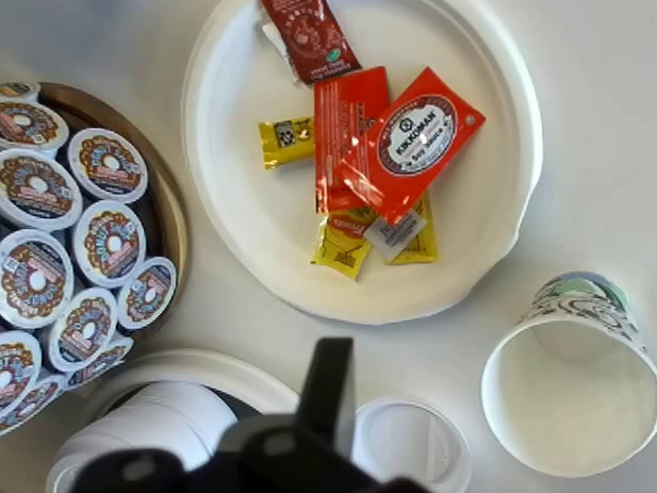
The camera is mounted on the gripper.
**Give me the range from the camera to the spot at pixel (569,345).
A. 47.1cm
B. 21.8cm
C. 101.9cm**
A

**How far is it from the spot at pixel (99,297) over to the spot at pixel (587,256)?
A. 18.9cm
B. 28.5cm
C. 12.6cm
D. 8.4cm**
B

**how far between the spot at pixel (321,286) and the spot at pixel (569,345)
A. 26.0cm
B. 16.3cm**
B

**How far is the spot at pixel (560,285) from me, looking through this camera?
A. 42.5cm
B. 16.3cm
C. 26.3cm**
A

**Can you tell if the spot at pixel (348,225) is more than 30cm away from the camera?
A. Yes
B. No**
A

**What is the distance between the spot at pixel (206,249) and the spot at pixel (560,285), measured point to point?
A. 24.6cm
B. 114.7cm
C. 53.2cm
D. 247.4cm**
A

